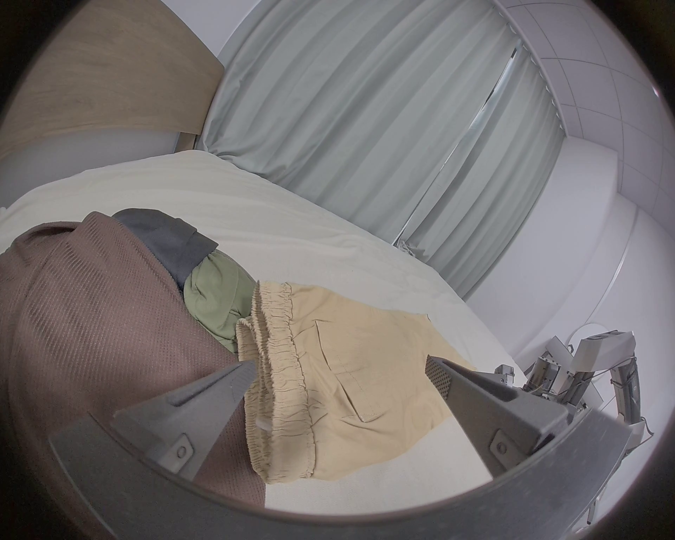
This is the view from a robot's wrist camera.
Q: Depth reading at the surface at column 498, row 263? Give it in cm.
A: 162.7 centimetres
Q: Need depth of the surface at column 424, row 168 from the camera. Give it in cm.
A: 105.6 centimetres
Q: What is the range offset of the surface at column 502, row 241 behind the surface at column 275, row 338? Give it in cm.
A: 135.2 centimetres
